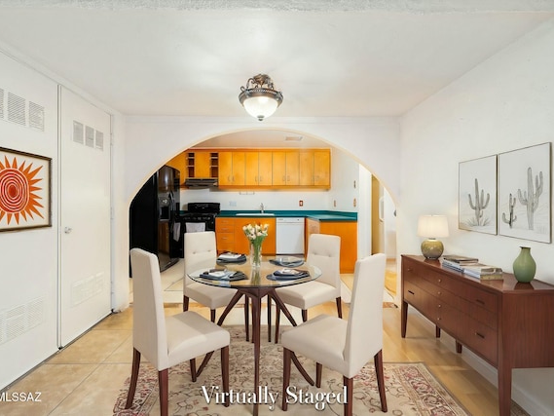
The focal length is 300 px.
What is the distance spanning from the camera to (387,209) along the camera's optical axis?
622 centimetres

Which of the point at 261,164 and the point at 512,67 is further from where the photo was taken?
the point at 261,164

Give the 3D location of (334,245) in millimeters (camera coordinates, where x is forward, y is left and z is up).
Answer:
(2998, -569, -368)

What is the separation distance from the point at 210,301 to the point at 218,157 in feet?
15.5

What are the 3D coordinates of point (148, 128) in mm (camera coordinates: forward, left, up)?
(3733, 1627, 1010)

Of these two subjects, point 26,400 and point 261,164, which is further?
point 261,164

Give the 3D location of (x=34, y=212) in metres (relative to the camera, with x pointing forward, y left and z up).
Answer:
(2.33, 1.93, -0.04)

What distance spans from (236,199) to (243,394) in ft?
17.9

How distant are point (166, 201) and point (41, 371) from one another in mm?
3332

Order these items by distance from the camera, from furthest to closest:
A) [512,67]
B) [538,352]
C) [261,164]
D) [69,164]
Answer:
1. [261,164]
2. [69,164]
3. [512,67]
4. [538,352]

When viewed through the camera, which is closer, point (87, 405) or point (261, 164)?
point (87, 405)

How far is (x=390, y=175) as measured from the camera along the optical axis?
3854mm

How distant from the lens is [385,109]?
139 inches

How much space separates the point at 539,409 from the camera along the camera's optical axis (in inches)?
73.9

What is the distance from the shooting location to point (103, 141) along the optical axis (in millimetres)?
3351

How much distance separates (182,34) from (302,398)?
8.33 feet

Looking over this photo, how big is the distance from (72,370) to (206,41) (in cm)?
269

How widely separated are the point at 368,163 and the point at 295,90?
1484mm

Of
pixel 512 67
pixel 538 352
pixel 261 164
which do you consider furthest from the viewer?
pixel 261 164

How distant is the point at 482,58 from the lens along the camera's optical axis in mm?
2328

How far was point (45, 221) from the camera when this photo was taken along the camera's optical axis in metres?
2.44

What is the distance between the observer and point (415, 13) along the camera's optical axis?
1.56 metres

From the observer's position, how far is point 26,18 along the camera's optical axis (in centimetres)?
175
